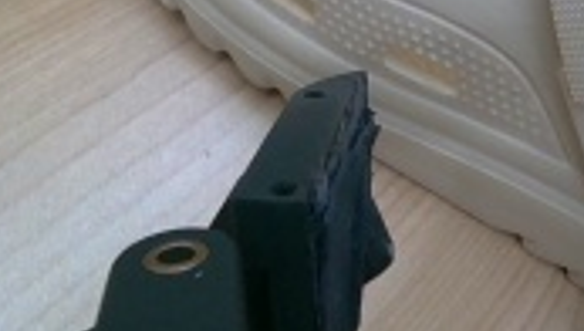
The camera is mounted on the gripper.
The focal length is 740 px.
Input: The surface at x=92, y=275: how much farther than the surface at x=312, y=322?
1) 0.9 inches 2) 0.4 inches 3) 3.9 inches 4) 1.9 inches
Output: 3) 3.9 inches
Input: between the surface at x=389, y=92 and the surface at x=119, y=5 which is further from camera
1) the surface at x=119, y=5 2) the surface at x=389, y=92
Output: 1) the surface at x=119, y=5
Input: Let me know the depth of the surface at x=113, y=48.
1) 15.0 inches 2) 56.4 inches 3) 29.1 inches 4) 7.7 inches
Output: 4) 7.7 inches
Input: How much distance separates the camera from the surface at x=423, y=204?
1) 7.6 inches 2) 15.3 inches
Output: 1) 7.6 inches
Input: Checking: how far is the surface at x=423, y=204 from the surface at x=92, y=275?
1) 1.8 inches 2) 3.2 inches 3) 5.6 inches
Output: 2) 3.2 inches
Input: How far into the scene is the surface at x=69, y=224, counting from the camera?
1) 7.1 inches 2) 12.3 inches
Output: 1) 7.1 inches
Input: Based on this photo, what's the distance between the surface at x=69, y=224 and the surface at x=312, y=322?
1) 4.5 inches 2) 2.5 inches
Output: 1) 4.5 inches
